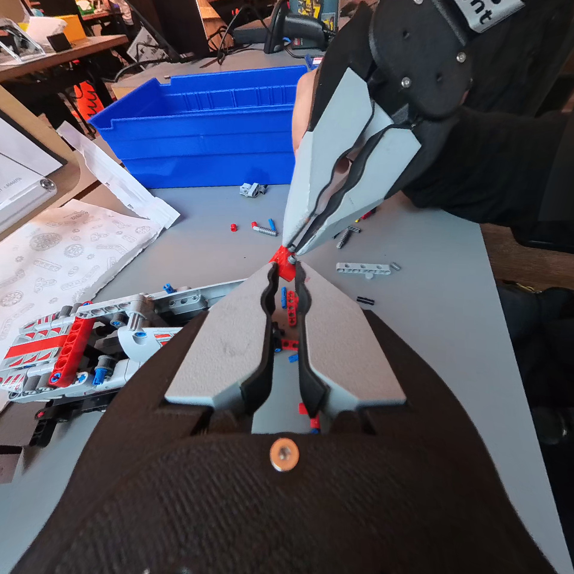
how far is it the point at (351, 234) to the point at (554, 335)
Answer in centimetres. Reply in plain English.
The point at (351, 234) and the point at (554, 335) are 22.5 centimetres apart.
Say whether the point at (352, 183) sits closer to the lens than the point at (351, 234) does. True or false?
True
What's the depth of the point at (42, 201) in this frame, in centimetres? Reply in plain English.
From the lens, the point at (42, 201) is about 26.7 centimetres away.
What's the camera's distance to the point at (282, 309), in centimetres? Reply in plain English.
The range from the camera to the point at (282, 309) is 23.4 centimetres.
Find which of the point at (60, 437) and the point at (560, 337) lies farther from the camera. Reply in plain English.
Between the point at (560, 337) and the point at (60, 437), the one that lies farther from the camera is the point at (560, 337).
